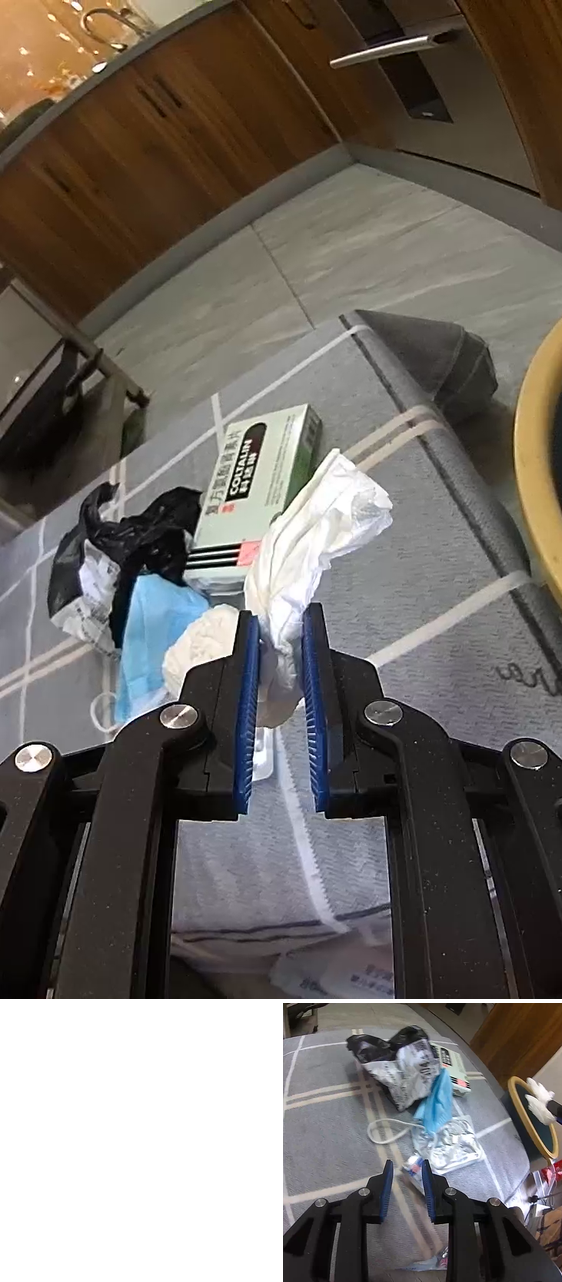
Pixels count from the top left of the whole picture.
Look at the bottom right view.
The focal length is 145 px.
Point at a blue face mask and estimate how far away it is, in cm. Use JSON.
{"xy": [436, 1104], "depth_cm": 15.1}
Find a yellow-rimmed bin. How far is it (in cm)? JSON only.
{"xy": [517, 1108], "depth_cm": 24.0}
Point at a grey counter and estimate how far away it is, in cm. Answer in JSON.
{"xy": [315, 1122], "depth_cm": 14.0}
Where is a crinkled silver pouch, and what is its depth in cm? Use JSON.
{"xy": [453, 1147], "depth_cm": 16.3}
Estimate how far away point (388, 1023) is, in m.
0.775
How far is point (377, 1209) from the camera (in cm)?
6.5
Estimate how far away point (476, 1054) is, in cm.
66.5
